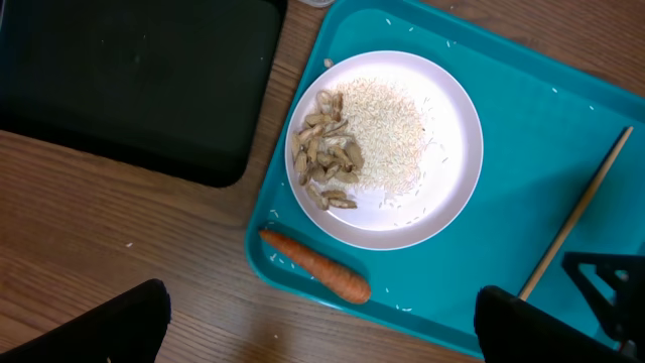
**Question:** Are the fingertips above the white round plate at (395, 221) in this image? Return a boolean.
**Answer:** False

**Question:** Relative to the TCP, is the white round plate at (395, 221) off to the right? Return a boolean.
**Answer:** True

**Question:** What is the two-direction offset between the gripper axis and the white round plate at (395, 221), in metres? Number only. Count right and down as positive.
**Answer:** (0.074, 0.111)

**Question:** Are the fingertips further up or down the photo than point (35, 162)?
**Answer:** Down

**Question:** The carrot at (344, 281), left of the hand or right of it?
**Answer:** right

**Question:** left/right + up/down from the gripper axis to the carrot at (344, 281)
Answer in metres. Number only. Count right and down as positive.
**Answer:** (0.020, 0.156)

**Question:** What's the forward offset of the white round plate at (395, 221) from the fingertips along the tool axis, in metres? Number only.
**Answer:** 0.212

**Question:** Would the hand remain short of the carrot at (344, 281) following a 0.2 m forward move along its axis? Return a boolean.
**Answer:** False

